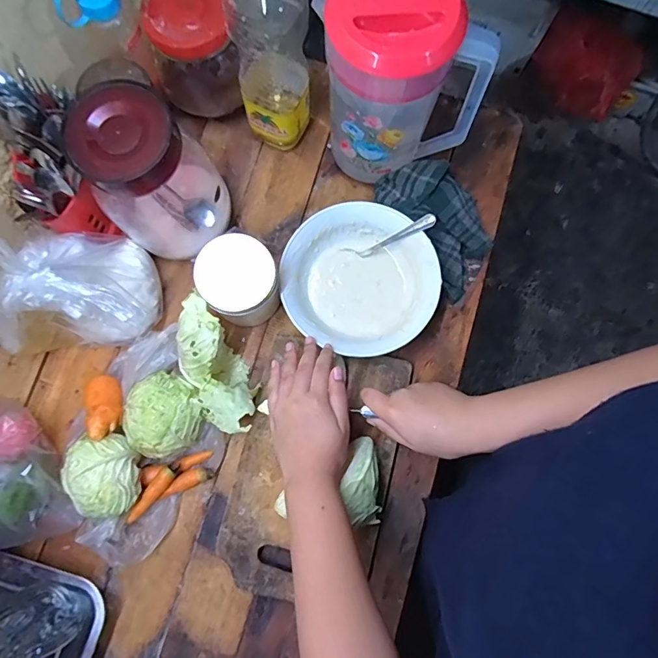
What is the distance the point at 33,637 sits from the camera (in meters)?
0.449

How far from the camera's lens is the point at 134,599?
0.520 meters

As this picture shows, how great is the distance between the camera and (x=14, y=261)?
45.5 cm

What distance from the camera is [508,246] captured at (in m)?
1.370

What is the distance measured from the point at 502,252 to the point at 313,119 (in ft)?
3.046

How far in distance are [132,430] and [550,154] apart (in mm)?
1501

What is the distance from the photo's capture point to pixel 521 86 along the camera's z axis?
144.3 centimetres

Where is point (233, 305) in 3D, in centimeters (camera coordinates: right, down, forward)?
(-10.2, -2.5, 47.6)

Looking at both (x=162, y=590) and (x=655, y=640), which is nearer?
(x=655, y=640)

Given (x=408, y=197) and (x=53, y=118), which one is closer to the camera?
(x=53, y=118)

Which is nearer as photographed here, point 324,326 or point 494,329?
point 324,326

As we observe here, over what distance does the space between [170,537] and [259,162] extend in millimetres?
497

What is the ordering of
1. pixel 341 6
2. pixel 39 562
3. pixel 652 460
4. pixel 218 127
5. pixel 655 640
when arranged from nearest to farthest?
pixel 655 640, pixel 652 460, pixel 341 6, pixel 39 562, pixel 218 127

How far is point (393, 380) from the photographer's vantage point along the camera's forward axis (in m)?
0.549

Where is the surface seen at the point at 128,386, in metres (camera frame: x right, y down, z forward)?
(-0.237, 0.068, 0.525)

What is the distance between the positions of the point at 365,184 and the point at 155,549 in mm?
529

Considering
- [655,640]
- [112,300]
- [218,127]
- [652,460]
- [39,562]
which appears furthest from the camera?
[218,127]

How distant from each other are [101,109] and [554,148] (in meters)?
1.461

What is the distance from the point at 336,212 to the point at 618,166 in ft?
4.491

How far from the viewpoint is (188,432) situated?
504 mm

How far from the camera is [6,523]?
45.3cm

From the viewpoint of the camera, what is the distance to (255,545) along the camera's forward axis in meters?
0.514

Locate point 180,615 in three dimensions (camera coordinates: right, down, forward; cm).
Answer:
(-17.2, 33.2, 51.4)
